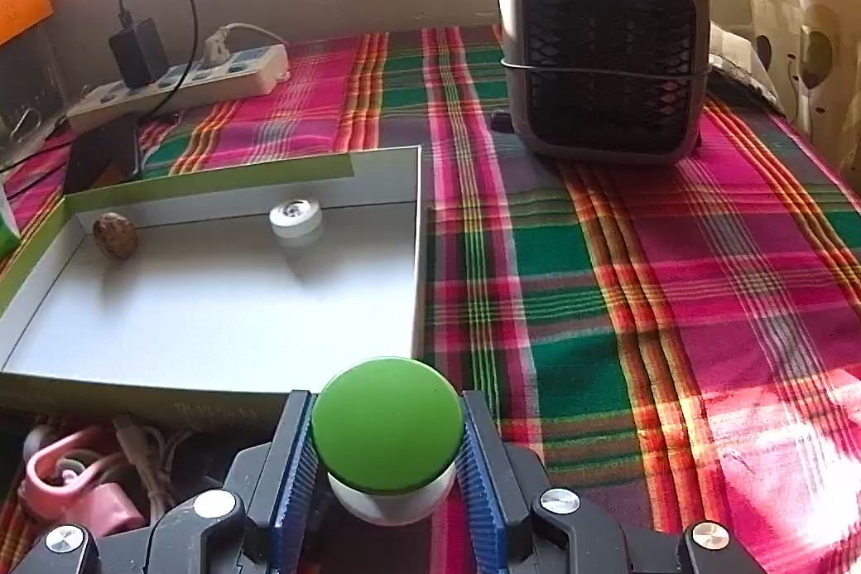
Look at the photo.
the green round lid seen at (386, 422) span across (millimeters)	32
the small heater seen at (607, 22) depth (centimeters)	21.7
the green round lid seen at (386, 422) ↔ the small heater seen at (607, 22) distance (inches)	8.9
